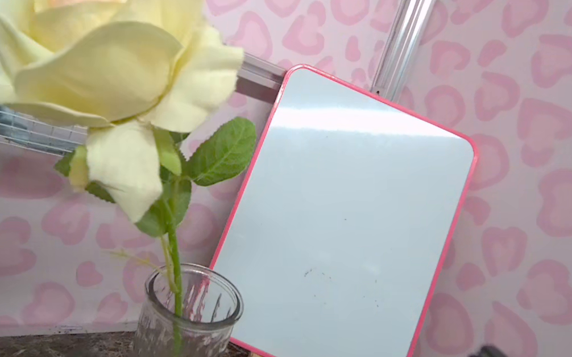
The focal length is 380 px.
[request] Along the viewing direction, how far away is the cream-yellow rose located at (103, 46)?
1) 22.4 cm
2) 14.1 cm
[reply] 2
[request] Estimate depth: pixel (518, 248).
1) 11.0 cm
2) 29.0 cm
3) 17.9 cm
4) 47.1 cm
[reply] 4
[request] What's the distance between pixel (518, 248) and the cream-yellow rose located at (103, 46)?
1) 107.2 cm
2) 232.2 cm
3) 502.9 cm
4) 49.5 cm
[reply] 4
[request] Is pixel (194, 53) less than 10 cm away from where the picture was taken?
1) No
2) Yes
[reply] 1
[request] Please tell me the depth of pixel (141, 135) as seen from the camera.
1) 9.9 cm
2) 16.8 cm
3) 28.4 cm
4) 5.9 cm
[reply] 2
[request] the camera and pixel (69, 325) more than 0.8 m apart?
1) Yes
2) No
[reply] 2
